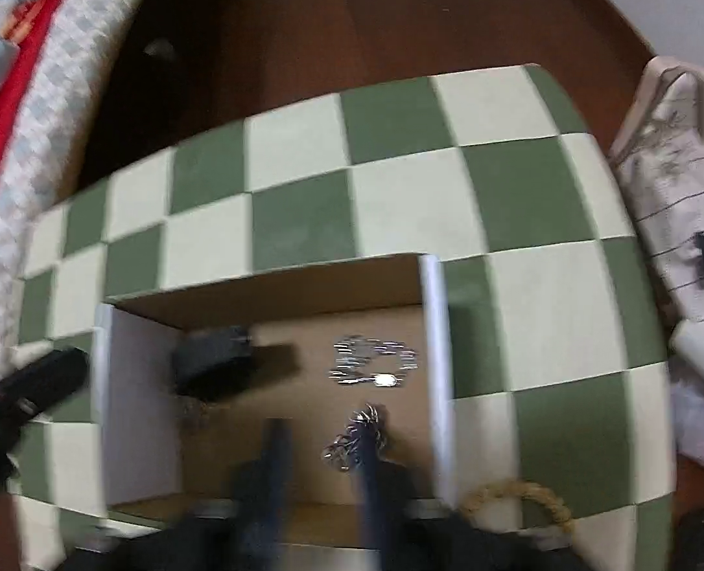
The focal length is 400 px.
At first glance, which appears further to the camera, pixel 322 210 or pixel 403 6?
pixel 403 6

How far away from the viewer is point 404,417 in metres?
0.214

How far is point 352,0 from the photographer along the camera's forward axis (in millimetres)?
998

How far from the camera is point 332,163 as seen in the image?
27.7 cm

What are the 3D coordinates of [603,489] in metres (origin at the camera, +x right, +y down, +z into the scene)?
(0.148, 0.111, 0.174)

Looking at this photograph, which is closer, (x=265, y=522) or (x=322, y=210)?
(x=265, y=522)

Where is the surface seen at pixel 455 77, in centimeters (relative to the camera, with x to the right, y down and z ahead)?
(8.3, -16.5, 27.7)

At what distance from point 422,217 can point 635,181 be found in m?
0.469

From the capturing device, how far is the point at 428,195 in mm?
252

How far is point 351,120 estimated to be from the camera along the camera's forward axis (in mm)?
285

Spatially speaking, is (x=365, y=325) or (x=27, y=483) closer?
(x=365, y=325)

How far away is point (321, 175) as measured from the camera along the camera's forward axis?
0.276m

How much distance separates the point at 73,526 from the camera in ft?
0.790

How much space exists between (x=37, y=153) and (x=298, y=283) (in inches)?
20.99

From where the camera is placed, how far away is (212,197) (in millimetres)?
294

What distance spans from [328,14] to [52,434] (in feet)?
3.993

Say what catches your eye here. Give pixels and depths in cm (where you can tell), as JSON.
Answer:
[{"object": "wooden bead bracelet", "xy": [520, 492]}, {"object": "box", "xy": [136, 383], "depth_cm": 21.2}, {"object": "silver chain", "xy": [350, 443]}]

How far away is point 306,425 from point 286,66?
100.8 cm
